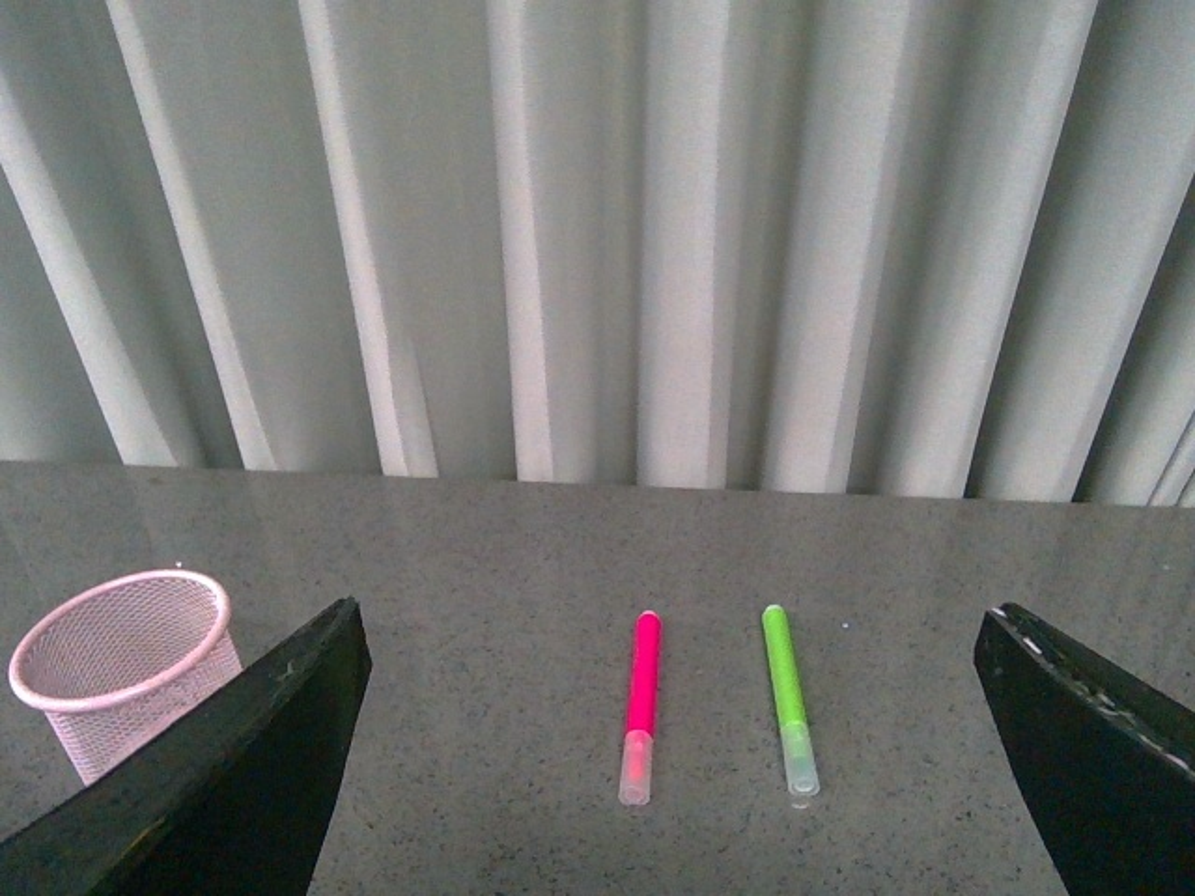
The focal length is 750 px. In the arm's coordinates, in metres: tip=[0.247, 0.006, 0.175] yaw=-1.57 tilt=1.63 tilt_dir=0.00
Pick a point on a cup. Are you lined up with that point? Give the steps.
Cup: at (124, 667)
Spot straight below the gripper: below the image
Error right in the image: about -0.257 m
Error up in the image: about 0.208 m
Image right, in the arm's axes = (cos(yaw), sin(yaw)) = (cos(-1.57), sin(-1.57)) = (0.001, -1.000)
Image up, in the arm's axes = (-sin(yaw), cos(yaw)) = (1.000, 0.001)
Move = error right * image right + error up * image up = -0.257 * (0.001, -1.000) + 0.208 * (1.000, 0.001) = (0.208, 0.257) m
Goal = tip + move = (0.247, 0.006) + (0.208, 0.257) = (0.455, 0.263) m
Distance to move = sqrt(0.208^2 + 0.257^2) = 0.331 m
Lined up (within 0.02 m)? 0.331 >= 0.02, so no
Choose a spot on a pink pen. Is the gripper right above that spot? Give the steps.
Pink pen: at (639, 706)
Spot straight below the gripper: below the image
Error right in the image: about 0.007 m
Error up in the image: about 0.231 m
Image right, in the arm's axes = (cos(yaw), sin(yaw)) = (cos(-1.57), sin(-1.57)) = (0.001, -1.000)
Image up, in the arm's axes = (-sin(yaw), cos(yaw)) = (1.000, 0.001)
Move = error right * image right + error up * image up = 0.007 * (0.001, -1.000) + 0.231 * (1.000, 0.001) = (0.231, -0.007) m
Goal = tip + move = (0.247, 0.006) + (0.231, -0.007) = (0.478, -0.001) m
Distance to move = sqrt(0.231^2 + (-0.007)^2) = 0.231 m
Lined up (within 0.02 m)? 0.231 >= 0.02, so no
